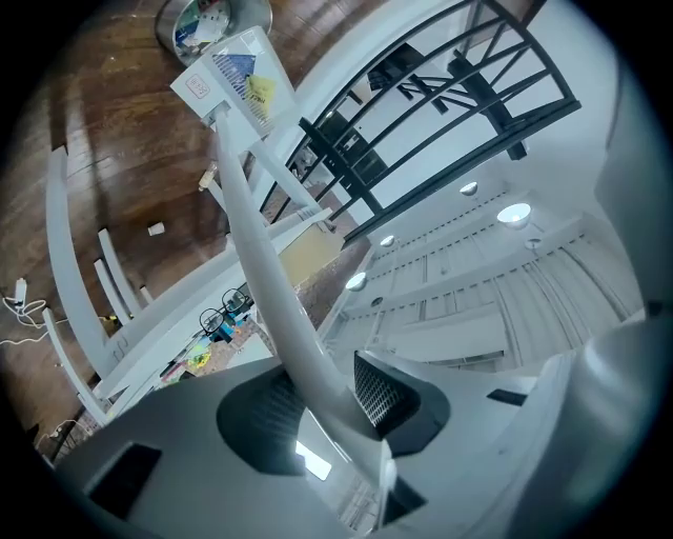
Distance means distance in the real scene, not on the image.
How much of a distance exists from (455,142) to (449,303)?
4.257 meters

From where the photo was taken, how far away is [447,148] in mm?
3215

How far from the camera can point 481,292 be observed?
6.835 ft

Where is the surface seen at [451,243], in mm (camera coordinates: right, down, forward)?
(3087, -641, 3668)

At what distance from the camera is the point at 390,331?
3059 millimetres

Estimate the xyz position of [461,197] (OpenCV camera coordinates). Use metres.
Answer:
(3.683, -2.072, 3.735)

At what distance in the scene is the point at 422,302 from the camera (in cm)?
303.6

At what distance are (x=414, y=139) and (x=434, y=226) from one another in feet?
8.824

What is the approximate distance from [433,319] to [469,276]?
0.973 meters

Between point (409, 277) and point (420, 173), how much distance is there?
10.020 ft

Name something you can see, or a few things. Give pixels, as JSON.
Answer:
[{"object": "dustpan", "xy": [232, 79]}, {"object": "trash can", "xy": [205, 22]}, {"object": "handle", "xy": [264, 285]}]

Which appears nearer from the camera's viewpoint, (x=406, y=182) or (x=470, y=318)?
(x=470, y=318)

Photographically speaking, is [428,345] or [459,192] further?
[459,192]

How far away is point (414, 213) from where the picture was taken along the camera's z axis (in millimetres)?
4615

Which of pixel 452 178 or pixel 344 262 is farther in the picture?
pixel 344 262

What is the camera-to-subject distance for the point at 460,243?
3.439 meters

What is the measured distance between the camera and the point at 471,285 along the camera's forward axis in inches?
89.75

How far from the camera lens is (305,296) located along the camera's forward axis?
12.483ft
